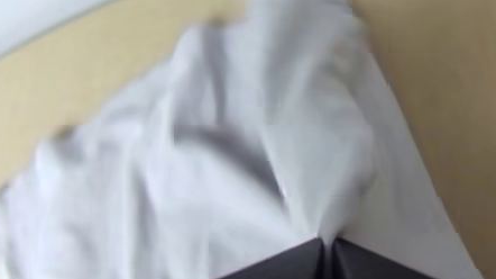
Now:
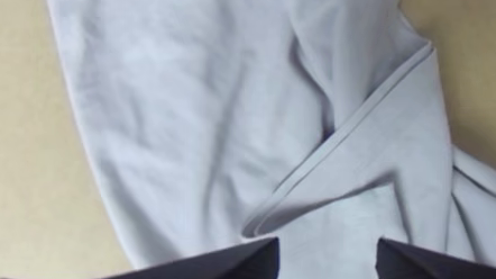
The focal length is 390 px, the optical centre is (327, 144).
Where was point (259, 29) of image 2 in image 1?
[111, 259]
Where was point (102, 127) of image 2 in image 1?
out of view
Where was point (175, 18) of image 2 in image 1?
[57, 258]
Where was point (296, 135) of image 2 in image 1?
out of view
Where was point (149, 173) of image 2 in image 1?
out of view
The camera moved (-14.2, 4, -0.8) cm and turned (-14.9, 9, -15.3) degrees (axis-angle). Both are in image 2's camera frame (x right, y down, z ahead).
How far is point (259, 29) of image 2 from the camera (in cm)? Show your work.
Same point in image 1: (111, 259)
Lens distortion: too large to triangulate
Depth ≈ 20.5 cm
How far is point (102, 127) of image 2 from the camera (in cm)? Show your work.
Same point in image 1: out of view, so can't triangulate
Depth ≈ 18.6 cm
